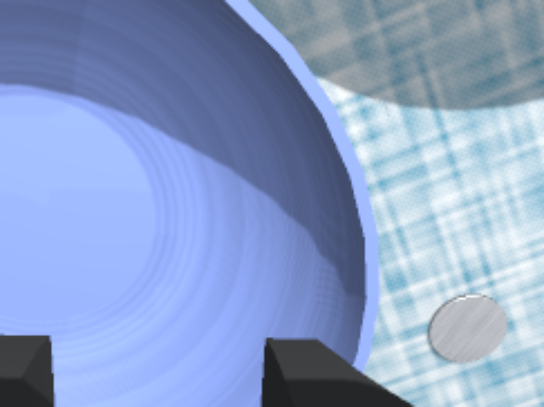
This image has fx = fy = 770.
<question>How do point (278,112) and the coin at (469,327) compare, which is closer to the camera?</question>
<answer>point (278,112)</answer>
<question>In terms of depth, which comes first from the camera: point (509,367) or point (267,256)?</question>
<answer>point (267,256)</answer>
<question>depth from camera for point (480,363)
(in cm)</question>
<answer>26.3 centimetres</answer>
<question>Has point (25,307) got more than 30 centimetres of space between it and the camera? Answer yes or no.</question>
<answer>no</answer>
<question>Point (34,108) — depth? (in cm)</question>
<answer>21.1 centimetres</answer>
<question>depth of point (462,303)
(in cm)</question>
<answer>25.1 centimetres</answer>
